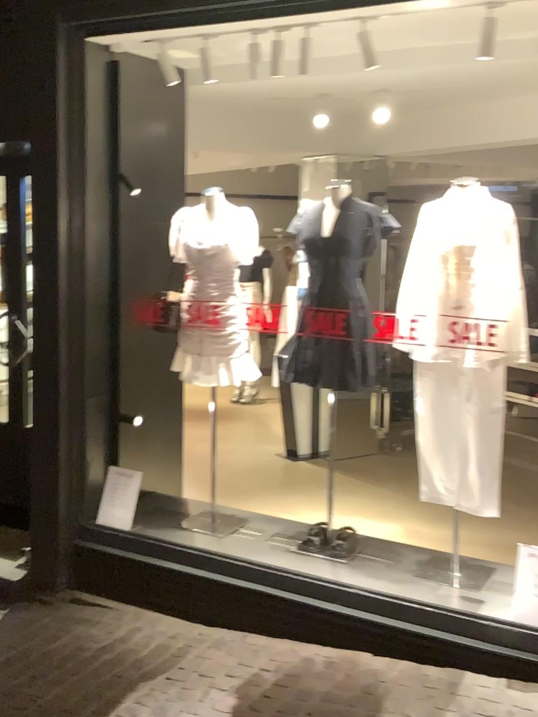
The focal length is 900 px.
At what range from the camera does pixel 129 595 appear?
4438 mm

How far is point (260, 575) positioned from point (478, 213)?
1873 mm

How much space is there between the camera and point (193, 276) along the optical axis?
14.3 ft

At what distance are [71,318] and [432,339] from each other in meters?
1.77

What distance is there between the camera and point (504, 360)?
3923 millimetres

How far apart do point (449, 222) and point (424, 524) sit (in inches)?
66.7

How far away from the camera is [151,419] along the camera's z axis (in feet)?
16.4

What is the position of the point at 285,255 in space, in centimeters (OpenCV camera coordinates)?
(8, -48, 418)

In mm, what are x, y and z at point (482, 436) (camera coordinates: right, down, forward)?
(926, 334, 3955)

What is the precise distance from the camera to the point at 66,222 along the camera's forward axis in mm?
4335

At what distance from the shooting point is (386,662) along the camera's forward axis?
3.67 meters

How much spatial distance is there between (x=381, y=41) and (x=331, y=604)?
2.53 meters

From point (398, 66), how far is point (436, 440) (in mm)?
1841

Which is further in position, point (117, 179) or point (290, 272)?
point (117, 179)

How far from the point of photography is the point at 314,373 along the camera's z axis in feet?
13.6

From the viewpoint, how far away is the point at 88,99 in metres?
4.29

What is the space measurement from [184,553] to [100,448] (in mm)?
799

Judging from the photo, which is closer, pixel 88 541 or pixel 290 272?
pixel 290 272

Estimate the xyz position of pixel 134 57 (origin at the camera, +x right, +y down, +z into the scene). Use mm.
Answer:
(-704, -1570, 4587)

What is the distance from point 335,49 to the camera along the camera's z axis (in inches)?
165
